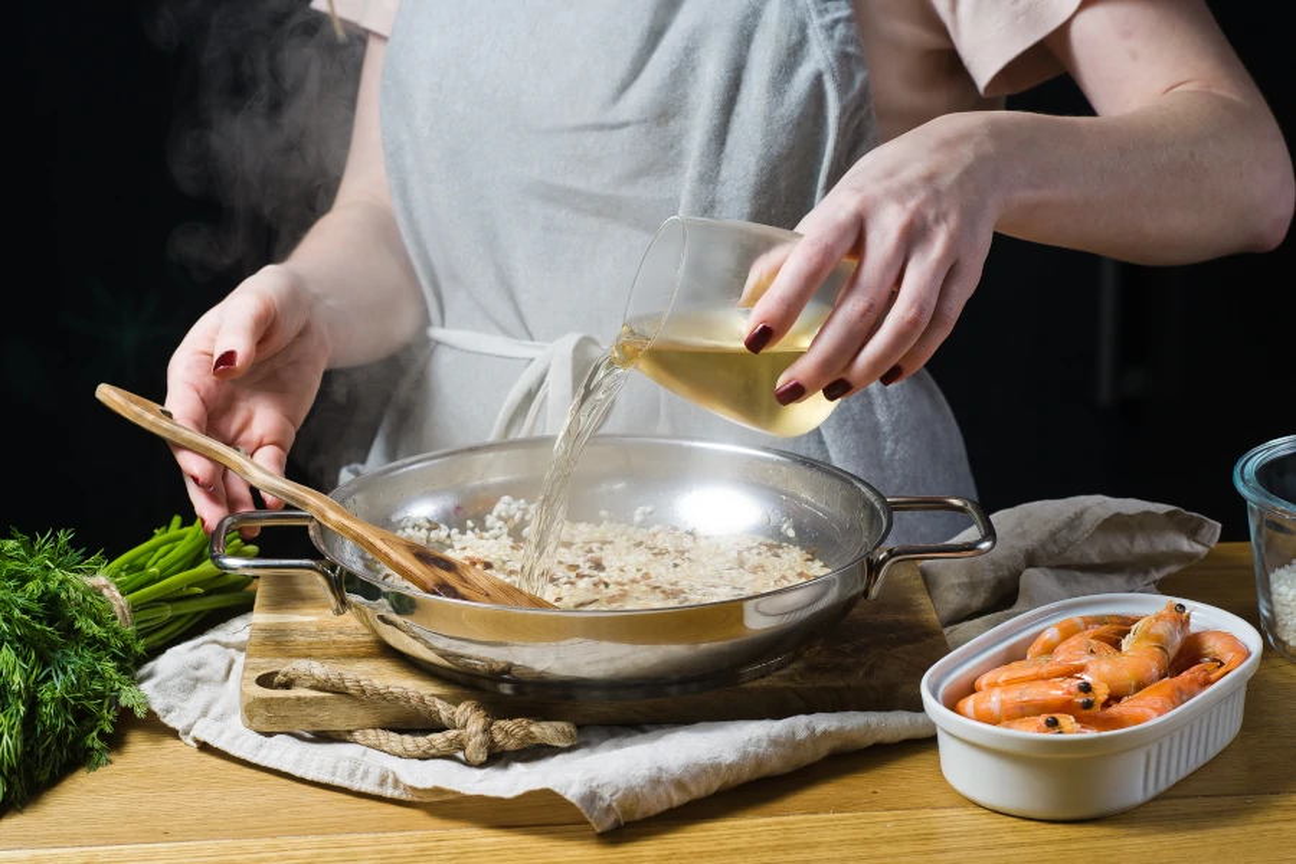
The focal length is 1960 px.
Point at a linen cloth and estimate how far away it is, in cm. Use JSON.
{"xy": [702, 748], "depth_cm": 87.8}
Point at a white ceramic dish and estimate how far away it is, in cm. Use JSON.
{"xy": [1080, 755], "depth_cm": 83.0}
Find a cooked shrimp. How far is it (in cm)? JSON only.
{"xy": [1060, 658], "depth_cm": 88.5}
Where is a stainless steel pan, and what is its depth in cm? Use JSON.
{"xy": [615, 632], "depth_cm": 86.4}
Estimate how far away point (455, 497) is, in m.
1.12
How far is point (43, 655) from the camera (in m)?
0.92
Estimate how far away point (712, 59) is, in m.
1.21
